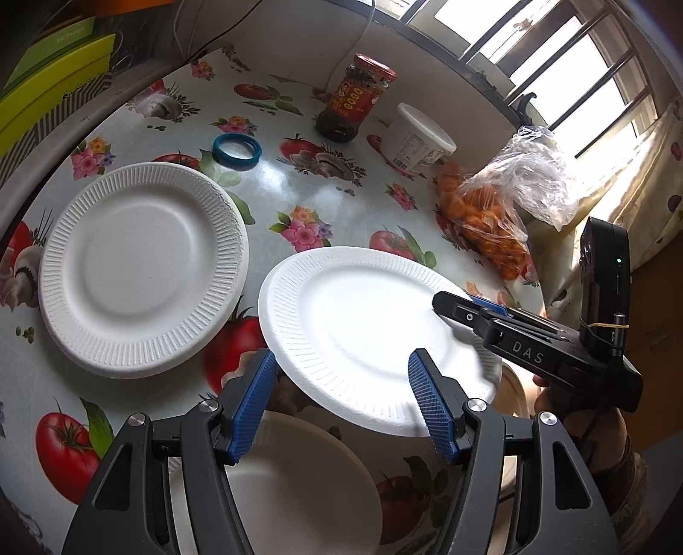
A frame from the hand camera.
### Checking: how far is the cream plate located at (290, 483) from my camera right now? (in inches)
It's roughly 5.2 inches from the lens.

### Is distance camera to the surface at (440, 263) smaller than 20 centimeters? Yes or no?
No

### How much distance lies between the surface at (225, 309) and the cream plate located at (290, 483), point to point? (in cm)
Best guess: 12.1 centimeters.

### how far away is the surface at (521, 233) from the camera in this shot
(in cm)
Depth: 39.2 centimeters.

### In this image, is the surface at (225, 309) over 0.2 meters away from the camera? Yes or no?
No

